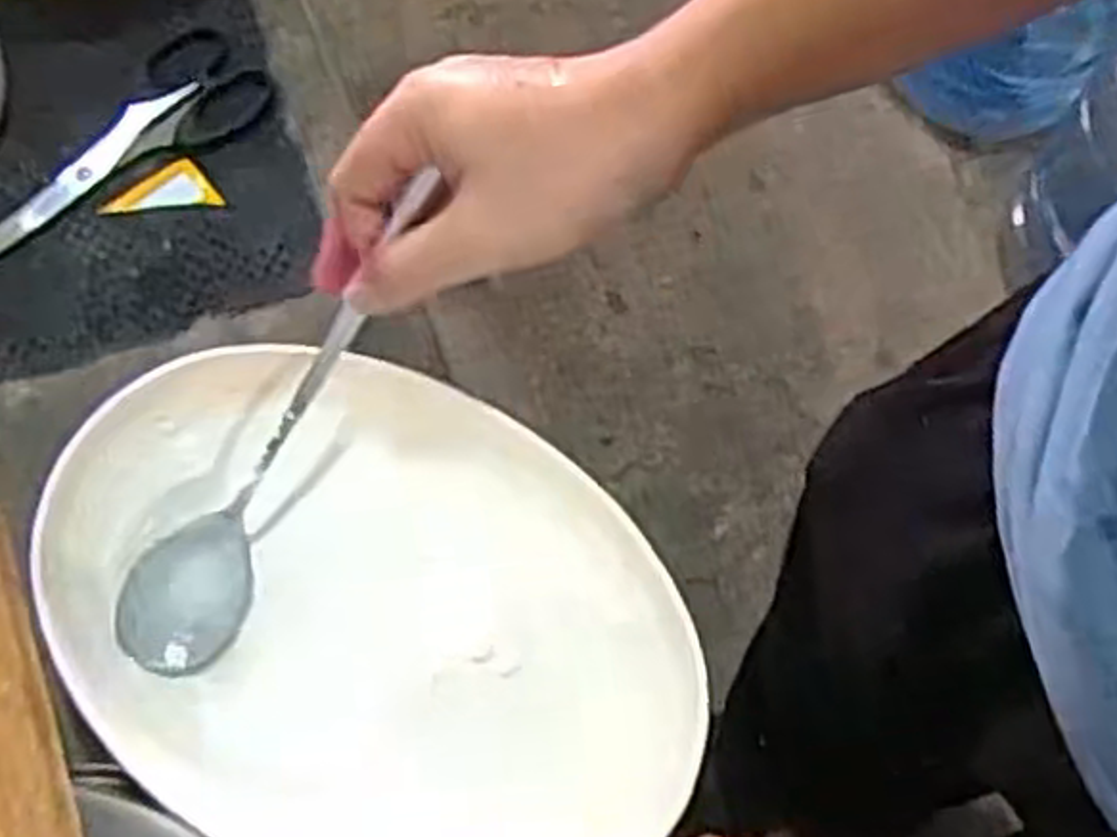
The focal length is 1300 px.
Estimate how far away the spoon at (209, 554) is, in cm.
44.8
